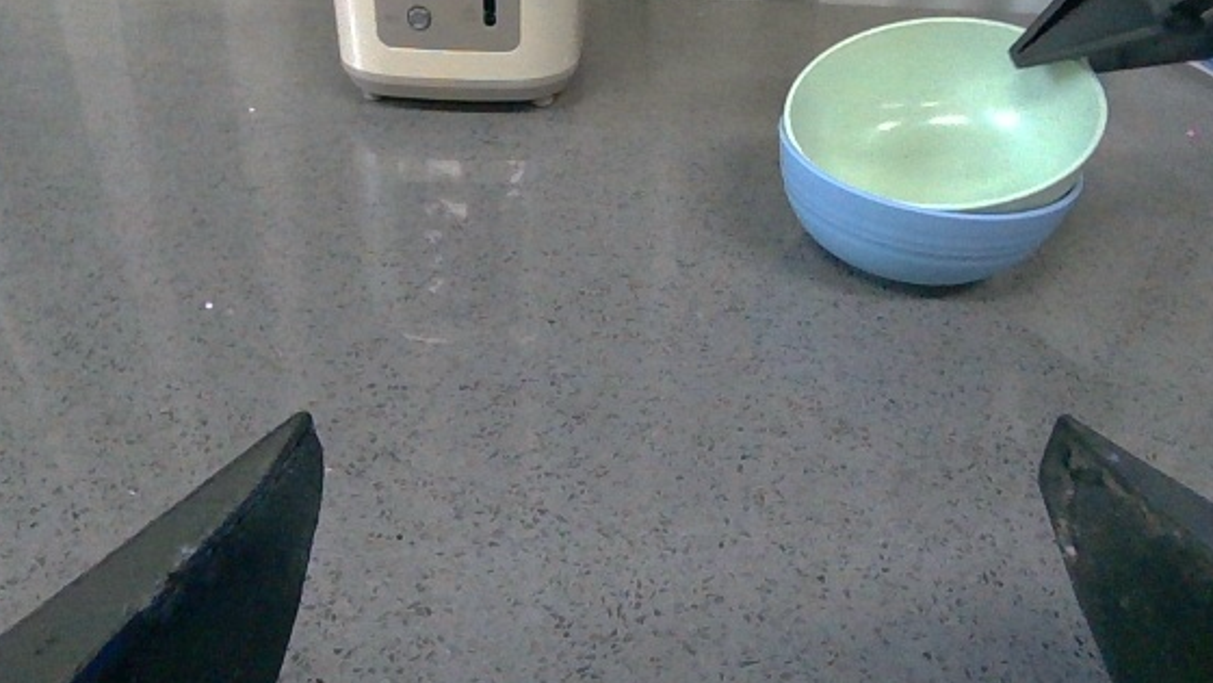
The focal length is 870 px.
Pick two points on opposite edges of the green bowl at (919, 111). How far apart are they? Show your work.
Actual span ≈ 13.3 cm
Edges: (785, 106), (1105, 120)
Span in pixels = √((1105 - 785)² + (120 - 106)²) = 320 px
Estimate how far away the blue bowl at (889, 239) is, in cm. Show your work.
Actual span ≈ 10.9 cm
Edges: (786, 193), (1044, 239)
Span in pixels = √((1044 - 786)² + (239 - 193)²) = 262 px
Depth = focal length × actual span / span in pixels = 870 × 10.9 / 262 = 36.2 cm
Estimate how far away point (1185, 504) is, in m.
0.08
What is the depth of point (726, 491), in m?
0.29
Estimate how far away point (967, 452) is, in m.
0.31
